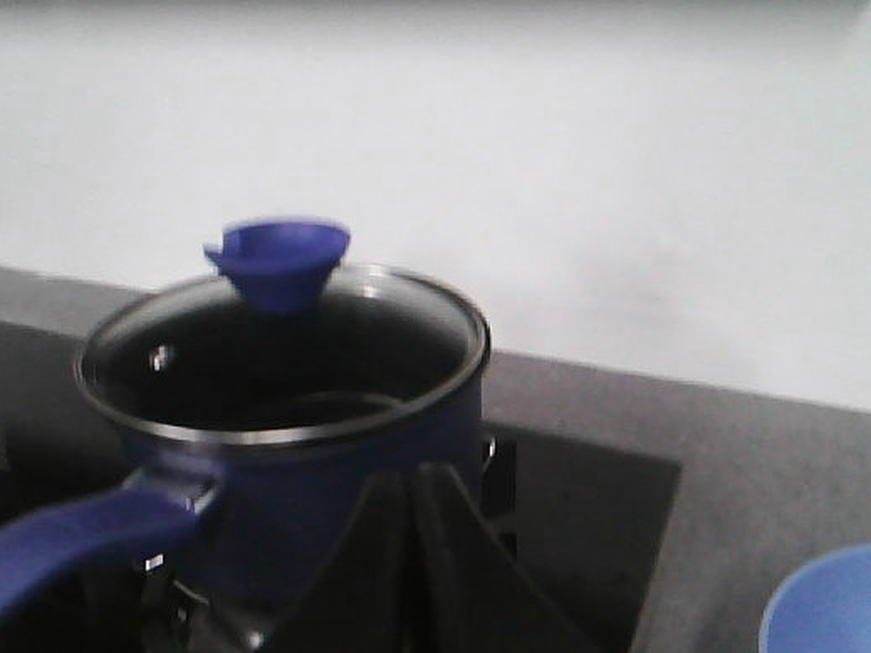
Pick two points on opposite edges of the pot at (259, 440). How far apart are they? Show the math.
Actual size ≈ 11.7 cm
Edge pixels: (81, 350), (222, 594)
Size in the image = sqrt((222 - 81)^2 + (594 - 350)^2) = 282 px
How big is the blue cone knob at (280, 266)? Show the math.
Actual size ≈ 4.6 cm
Edge pixels: (217, 266), (336, 266)
Size in the image = 336 - 217 = 119 px
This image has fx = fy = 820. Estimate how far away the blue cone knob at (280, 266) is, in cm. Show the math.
Depth = focal length * actual size / size in the image = 820 * 4.6 / 119 = 31.7 cm
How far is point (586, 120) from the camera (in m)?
0.540
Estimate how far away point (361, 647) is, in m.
0.071
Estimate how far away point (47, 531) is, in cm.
25.0
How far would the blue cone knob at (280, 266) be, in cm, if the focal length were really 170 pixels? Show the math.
Depth = focal length * actual size / size in the image = 170 * 4.6 / 119 = 6.6 cm
